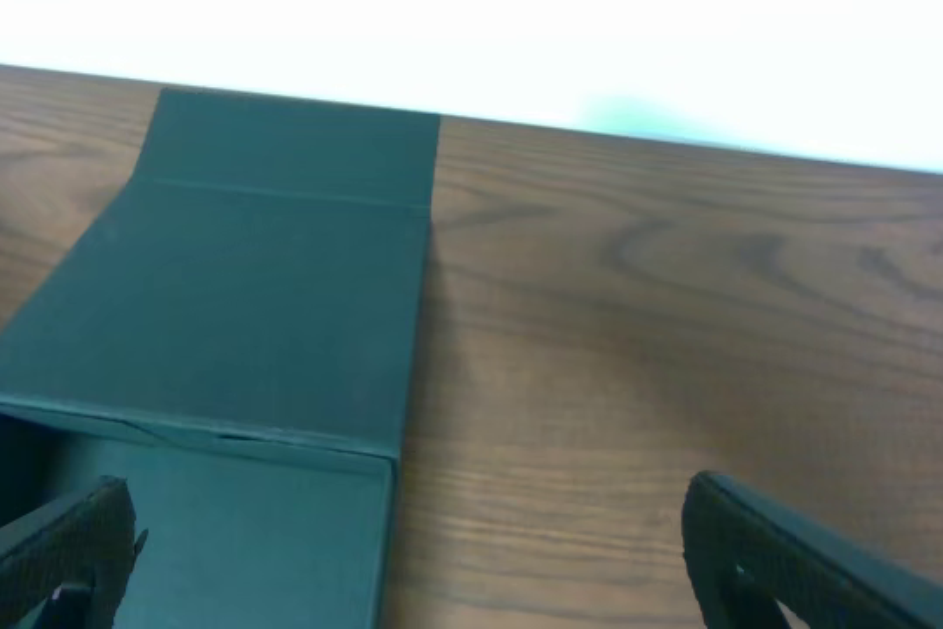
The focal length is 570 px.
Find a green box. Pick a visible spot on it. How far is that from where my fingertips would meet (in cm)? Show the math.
Where the fingertips would meet: at (398, 519), depth ≈ 9.5 cm
Green box: at (198, 366), depth ≈ 26.7 cm
Forward = object depth - fingertip depth = 26.7 - 9.5 = 17.2 cm
Right of the fingertips ≈ -9.5 cm
Down from the fingertips ≈ -0.9 cm
Total distance = √(forward² + right² + down²) = √(17.2² + (-9.5)² + (-0.9)²) = 19.7 cm
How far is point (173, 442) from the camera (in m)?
0.289
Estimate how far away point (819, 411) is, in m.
0.325
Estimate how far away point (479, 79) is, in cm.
38.5
